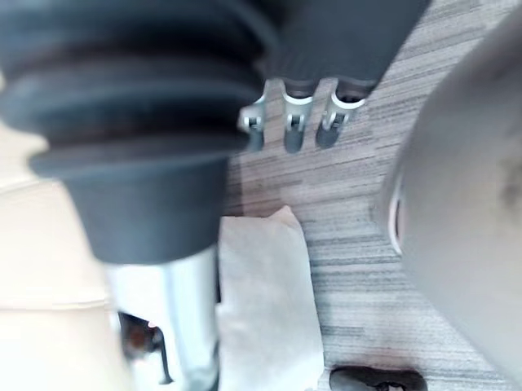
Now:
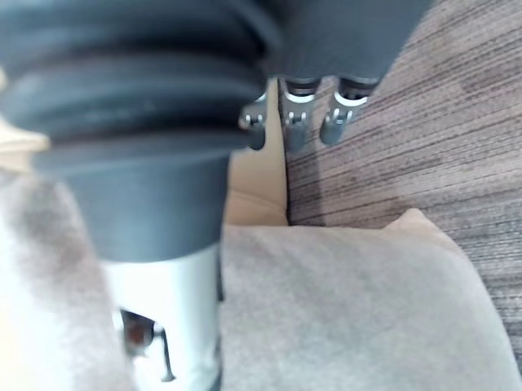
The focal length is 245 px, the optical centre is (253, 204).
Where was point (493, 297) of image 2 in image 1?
[315, 252]
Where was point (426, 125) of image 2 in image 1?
[300, 161]
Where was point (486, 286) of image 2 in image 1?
[313, 247]
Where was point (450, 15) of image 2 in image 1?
[323, 95]
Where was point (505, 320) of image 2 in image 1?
[318, 263]
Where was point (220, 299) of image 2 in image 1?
on the gripper
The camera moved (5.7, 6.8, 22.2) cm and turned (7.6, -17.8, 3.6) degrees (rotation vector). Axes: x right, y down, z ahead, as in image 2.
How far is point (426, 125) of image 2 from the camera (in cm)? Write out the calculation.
Match in image 1: (300, 161)
Lens distortion: small
Without the rotation = (300, 161) rotated by (-7.6, 17.8, -3.6) degrees = (383, 185)
Parallax in y = 185 − 125 = 60 px
Pixels from centre = 185 − 204 = -19 px
Depth = (focal length × move down − pixels from centre × move ahead) ÷ parallax = (245 × 6.8 − (-19) × 22.2) ÷ 60 = (1666 − (-421.8)) ÷ 60 = 2087.8 ÷ 60 = 34.8 cm
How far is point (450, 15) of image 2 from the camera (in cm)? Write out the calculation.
Match in image 1: (323, 95)
Lens distortion: too large to triangulate
Depth by eye ≈ 35.4 cm
